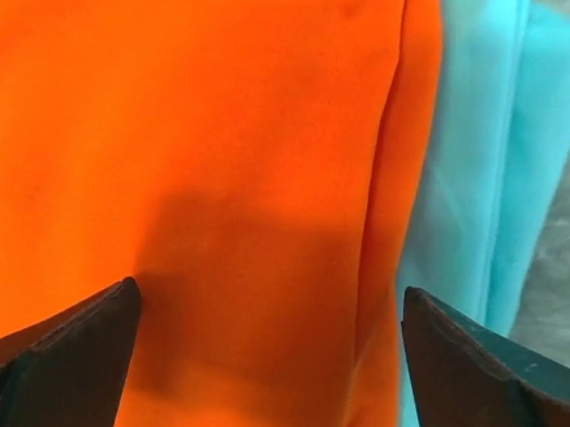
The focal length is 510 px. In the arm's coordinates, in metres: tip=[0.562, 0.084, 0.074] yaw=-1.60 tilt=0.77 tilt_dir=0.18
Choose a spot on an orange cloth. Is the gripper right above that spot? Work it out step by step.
Orange cloth: pixel (182, 106)
Going straight down, the gripper lands at: (271, 294)
Offset right in the picture ~ -0.029 m
Offset up in the picture ~ 0.056 m
Picture right, in the arm's axes = (cos(yaw), sin(yaw)) = (cos(-1.60), sin(-1.60)) = (-0.029, -1.000)
Picture up, in the arm's axes = (-sin(yaw), cos(yaw)) = (1.000, -0.029)
Move = offset right * picture right + offset up * picture up = -0.029 * (-0.029, -1.000) + 0.056 * (1.000, -0.029) = (0.057, 0.027) m
New position = tip + move = (0.562, 0.084) + (0.057, 0.027) = (0.619, 0.111) m
Distance to move = sqrt(0.057**2 + 0.027**2) = 0.063 m
Lined up (within 0.02 m)? 0.063 >= 0.02, so no
